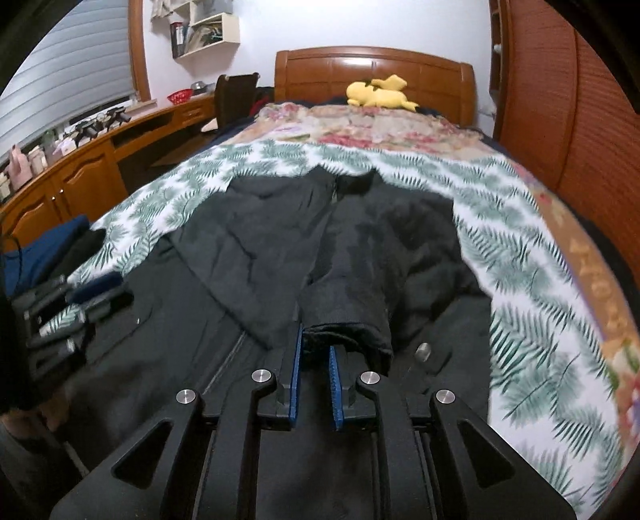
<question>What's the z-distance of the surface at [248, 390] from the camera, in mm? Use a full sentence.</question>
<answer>Along the camera's viewing axis, the surface at [248, 390] is 69 mm out.</answer>
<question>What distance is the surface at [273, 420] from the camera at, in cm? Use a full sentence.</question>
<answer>The camera sees the surface at [273, 420] at a depth of 6.2 cm.</answer>
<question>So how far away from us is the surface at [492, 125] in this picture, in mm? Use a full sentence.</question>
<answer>The range from the camera to the surface at [492, 125] is 1283 mm.</answer>
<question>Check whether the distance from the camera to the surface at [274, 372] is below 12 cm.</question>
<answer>Yes.</answer>
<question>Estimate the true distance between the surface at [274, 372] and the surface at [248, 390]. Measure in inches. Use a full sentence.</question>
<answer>Measured point to point, the surface at [274, 372] and the surface at [248, 390] are 0.5 in apart.</answer>
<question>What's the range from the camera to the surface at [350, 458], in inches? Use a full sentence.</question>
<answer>The z-distance from the camera to the surface at [350, 458] is 5.9 in.</answer>
